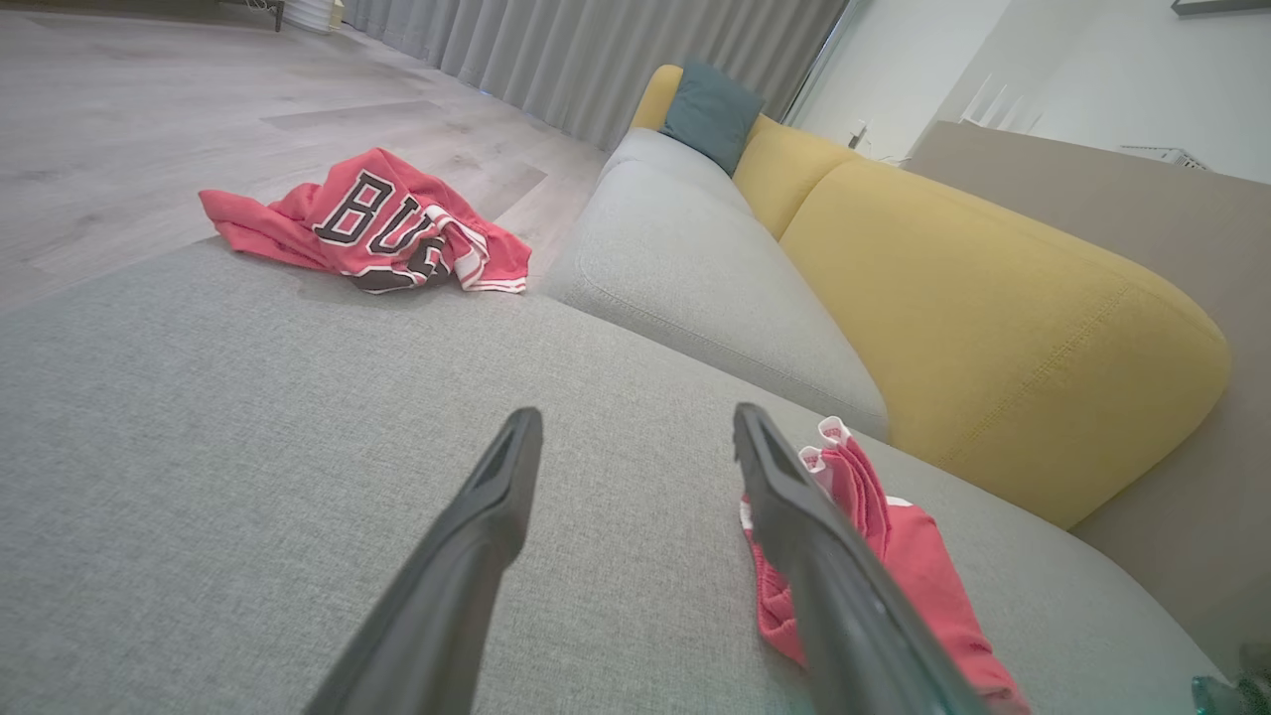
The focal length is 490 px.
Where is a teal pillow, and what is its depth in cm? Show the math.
Pixel: (710, 114)
Edges: (672, 100), (749, 133)
Size in the image = √((749 - 672)² + (133 - 100)²) = 84 px
True size ≈ 43.9 cm
Distance = focal length · true size / size in the image = 490 · 43.9 / 84 = 256.1 cm
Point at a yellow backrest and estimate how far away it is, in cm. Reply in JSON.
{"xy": [993, 339], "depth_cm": 67.8}
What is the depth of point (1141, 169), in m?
0.876
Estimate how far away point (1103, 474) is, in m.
0.664
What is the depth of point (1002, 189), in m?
1.211
